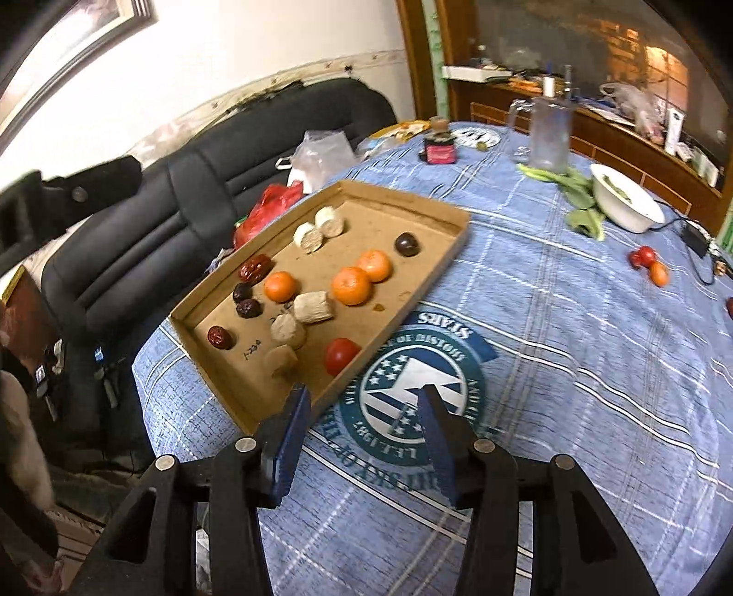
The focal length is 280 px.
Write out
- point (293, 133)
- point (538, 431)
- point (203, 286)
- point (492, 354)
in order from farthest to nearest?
point (293, 133) > point (203, 286) > point (492, 354) > point (538, 431)

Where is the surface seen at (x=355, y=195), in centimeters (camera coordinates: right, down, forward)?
(-1.5, -14.6, 38.5)

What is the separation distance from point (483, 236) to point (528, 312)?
4.64 inches

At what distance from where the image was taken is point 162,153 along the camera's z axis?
31.21 inches

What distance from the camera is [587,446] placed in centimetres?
14.8

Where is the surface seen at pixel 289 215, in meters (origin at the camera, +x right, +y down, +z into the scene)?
(-0.100, -0.108, 0.348)

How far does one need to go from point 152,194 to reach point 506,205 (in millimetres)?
1111

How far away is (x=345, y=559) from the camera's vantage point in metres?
0.129

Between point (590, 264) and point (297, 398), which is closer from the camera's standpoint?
point (297, 398)

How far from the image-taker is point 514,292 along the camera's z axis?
0.256 metres

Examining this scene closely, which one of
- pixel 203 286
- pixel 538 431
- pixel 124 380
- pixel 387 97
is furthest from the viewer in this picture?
pixel 387 97

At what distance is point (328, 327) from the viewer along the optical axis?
0.260 metres

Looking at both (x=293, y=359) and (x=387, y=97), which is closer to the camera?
(x=293, y=359)

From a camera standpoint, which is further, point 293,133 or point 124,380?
point 293,133

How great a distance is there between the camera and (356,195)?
383 mm

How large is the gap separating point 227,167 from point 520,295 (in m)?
1.062

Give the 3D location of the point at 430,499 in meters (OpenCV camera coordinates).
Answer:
(0.045, 0.137, 0.154)

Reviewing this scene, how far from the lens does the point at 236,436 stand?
0.201m

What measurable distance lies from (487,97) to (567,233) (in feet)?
3.177

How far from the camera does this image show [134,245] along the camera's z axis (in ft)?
2.599

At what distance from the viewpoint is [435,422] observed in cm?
8.5

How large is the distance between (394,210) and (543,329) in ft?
0.771

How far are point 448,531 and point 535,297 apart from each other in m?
0.224
